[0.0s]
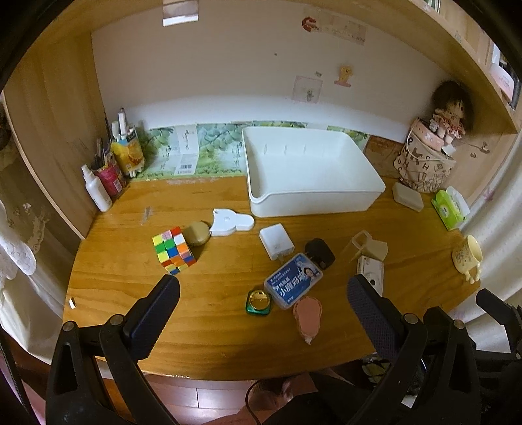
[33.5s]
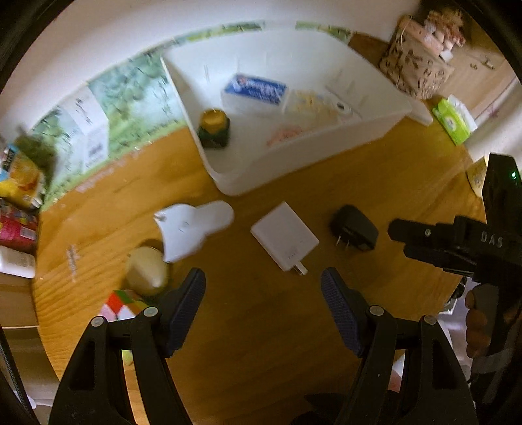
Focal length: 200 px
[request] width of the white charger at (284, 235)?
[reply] 47 millimeters
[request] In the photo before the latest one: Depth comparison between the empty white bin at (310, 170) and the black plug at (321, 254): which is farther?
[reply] The empty white bin
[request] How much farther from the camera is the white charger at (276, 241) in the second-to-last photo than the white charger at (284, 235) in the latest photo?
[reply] 165 millimeters
